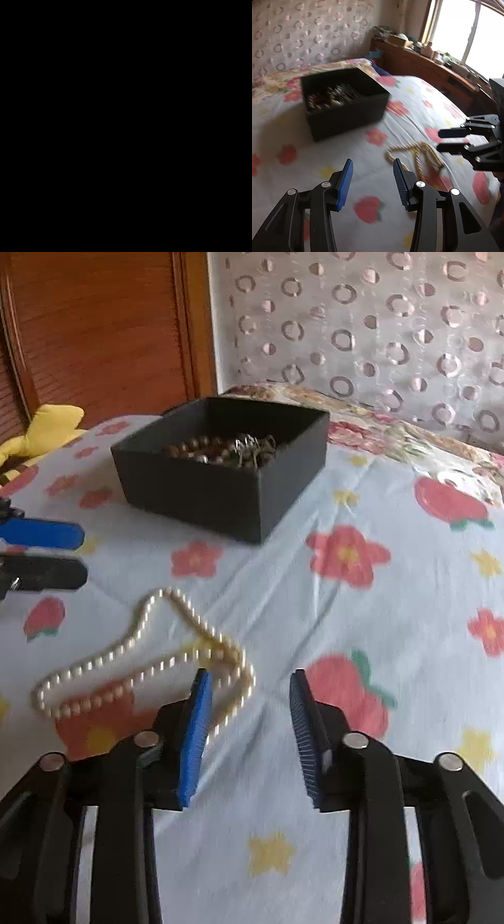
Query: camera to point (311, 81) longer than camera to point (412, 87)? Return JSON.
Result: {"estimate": false}
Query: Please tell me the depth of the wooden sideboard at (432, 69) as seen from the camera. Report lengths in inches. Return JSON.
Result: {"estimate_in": 46.6}
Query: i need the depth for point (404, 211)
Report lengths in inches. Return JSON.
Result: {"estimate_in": 4.6}
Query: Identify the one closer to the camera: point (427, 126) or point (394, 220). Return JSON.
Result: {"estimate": "point (394, 220)"}
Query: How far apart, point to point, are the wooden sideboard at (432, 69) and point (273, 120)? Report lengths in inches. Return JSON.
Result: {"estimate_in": 57.7}
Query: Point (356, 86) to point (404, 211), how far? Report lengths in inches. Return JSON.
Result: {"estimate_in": 9.7}
